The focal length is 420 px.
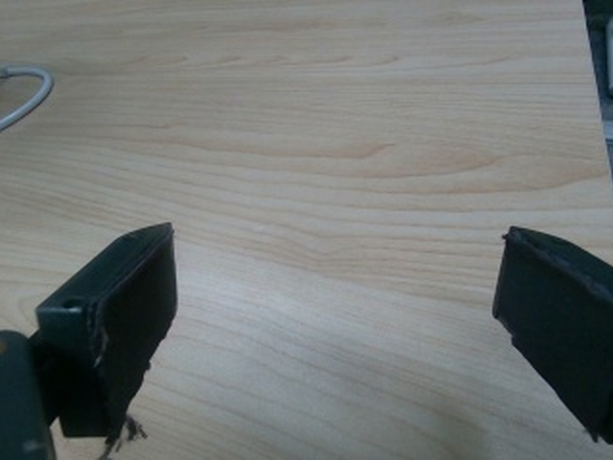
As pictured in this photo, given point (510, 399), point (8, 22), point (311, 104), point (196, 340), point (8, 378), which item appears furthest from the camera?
point (8, 22)

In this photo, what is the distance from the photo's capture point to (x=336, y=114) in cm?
23.5

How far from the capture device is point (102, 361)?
0.064m

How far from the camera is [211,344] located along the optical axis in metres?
0.141

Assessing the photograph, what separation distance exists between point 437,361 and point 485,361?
1.4 cm

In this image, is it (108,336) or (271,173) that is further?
(271,173)

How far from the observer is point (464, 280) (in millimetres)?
145

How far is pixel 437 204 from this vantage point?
6.81 inches

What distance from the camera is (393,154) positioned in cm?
20.1

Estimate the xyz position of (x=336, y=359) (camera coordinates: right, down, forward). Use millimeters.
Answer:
(9, 41, 131)

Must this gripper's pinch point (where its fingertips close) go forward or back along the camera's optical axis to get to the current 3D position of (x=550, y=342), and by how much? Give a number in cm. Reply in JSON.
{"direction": "back", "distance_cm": 3.3}

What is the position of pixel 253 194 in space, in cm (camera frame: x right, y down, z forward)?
(-2.5, -1.7, 19.4)

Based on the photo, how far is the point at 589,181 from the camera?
170 millimetres

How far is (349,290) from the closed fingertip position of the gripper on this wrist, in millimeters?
41

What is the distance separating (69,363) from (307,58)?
27.2 cm

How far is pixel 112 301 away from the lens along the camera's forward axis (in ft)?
0.217

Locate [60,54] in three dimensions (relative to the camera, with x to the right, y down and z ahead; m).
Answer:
(-0.233, -0.166, 0.385)

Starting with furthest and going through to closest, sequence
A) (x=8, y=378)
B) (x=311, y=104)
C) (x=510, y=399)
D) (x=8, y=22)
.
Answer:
(x=8, y=22), (x=311, y=104), (x=510, y=399), (x=8, y=378)

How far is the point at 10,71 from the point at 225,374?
1.241ft

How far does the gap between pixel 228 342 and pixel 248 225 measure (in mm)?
56

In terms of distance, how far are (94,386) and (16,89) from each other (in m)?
0.375

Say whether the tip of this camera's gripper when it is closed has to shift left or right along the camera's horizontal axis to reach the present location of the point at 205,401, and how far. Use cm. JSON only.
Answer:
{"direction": "left", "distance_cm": 3.7}

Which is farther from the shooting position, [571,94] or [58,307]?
[571,94]

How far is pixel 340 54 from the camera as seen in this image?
289 millimetres

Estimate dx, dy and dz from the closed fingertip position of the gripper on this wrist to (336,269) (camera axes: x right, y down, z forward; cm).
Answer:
(0.6, 0.8, 4.4)

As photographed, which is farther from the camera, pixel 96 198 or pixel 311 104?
pixel 311 104

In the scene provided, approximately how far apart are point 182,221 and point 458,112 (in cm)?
15.0
